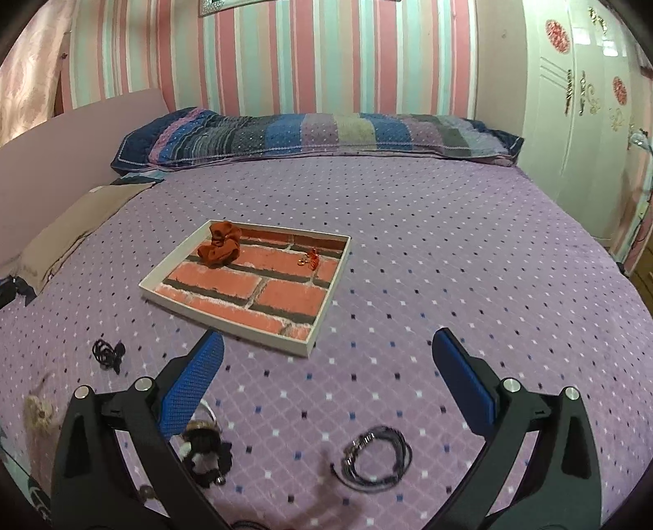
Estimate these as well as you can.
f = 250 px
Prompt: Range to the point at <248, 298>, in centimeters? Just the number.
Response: 39.4

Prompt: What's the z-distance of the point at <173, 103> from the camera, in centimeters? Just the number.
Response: 137.9

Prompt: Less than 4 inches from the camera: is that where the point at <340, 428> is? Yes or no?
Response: No.

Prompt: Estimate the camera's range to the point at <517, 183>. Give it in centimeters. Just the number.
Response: 83.0

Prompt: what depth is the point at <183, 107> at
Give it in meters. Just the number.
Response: 1.413

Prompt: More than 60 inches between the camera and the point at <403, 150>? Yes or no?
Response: No.

